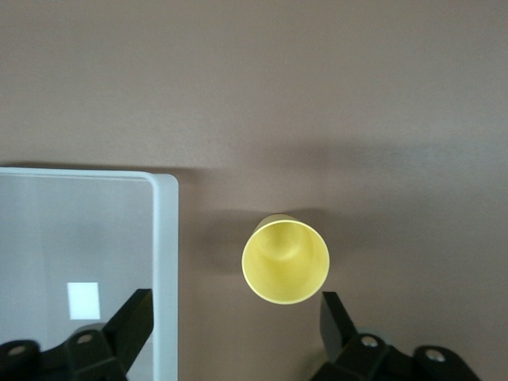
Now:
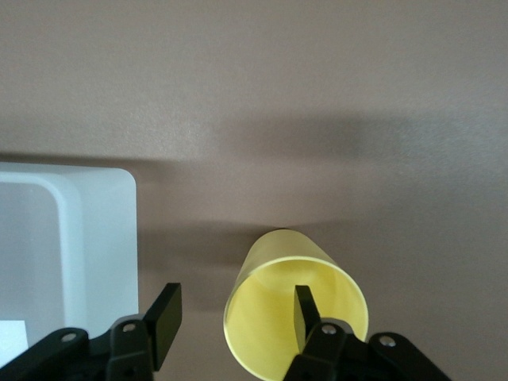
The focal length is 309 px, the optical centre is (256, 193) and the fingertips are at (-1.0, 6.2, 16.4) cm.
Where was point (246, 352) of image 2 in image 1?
[255, 283]
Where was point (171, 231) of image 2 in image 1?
[201, 216]
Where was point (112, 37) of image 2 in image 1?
[165, 88]
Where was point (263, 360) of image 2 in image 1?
[266, 290]
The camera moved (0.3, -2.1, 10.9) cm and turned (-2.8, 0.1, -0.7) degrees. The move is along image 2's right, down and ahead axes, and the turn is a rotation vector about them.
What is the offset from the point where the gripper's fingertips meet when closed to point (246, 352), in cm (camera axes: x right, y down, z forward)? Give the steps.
Match in image 1: (255, 283)
Lens distortion: small
With the camera's turn undone = (255, 283) rotated by (2.8, -0.1, 0.7) degrees = (253, 267)
Parallax in y = 267 - 352 = -85 px
Pixels from centre = 267 - 193 = 74 px
Depth = (focal length × move down - pixels from centre × move ahead) / parallax = (309 × (-2.1) - 74 × 10.9) / (-85) = (-648.9 - 806.6) / (-85) = -1455.5 / (-85) = 17.1 cm
Right of the camera = (x - centre x) × depth / focal length = (246 - 256) × 17.1 / 309 = -0.6 cm
Down from the camera = (y - centre y) × depth / focal length = (352 - 193) × 17.1 / 309 = 8.8 cm
Offset = (right, down, depth) - fingertips = (-0.6, 8.8, 17.1) - (-1.0, 6.2, 16.4) = (0.4, 2.6, 0.7) cm
Would closing now pinch that exact spot? no
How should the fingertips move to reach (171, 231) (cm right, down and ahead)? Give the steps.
Match in image 1: (201, 216)
Lens distortion: small
With the camera's turn undone = (201, 216) rotated by (2.8, -0.1, 0.7) degrees = (200, 200)
Parallax in y = 200 - 231 = -31 px
Pixels from centre = 200 - 193 = 7 px
Depth = (focal length × move down - pixels from centre × move ahead) / parallax = (309 × (-2.1) - 7 × 10.9) / (-31) = (-648.9 - 76.3) / (-31) = -725.2 / (-31) = 23.4 cm
Right of the camera = (x - centre x) × depth / focal length = (171 - 256) × 23.4 / 309 = -6.4 cm
Down from the camera = (y - centre y) × depth / focal length = (231 - 193) × 23.4 / 309 = 2.9 cm
Offset = (right, down, depth) - fingertips = (-6.4, 2.9, 23.4) - (-1.0, 6.2, 16.4) = (-5.4, -3.3, 7.0) cm
Would closing now pinch that exact spot? no
